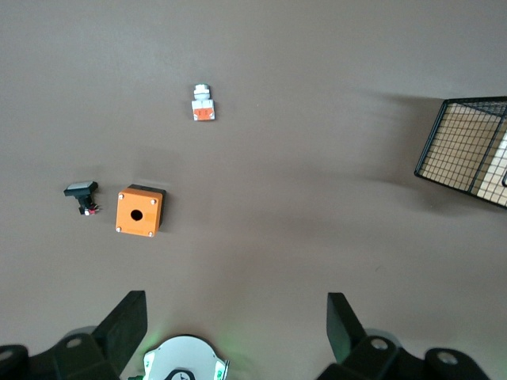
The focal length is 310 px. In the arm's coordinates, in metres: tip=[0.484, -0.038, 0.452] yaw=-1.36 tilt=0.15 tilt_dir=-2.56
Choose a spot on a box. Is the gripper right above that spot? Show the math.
Box: pixel (140, 211)
Where the gripper would land: (237, 171)
Error right in the image: about -0.178 m
Error up in the image: about -0.059 m
Image right, in the arm's axes = (cos(yaw), sin(yaw)) = (cos(-1.36), sin(-1.36)) = (0.209, -0.978)
Image up, in the arm's axes = (-sin(yaw), cos(yaw)) = (0.978, 0.209)
Move = error right * image right + error up * image up = -0.178 * (0.209, -0.978) + (-0.059) * (0.978, 0.209) = (-0.095, 0.162) m
New position = tip + move = (0.484, -0.038) + (-0.095, 0.162) = (0.389, 0.124) m
Distance to move = sqrt((-0.095)^2 + 0.162^2) = 0.188 m
Lined up (within 0.02 m)? 0.188 >= 0.02, so no
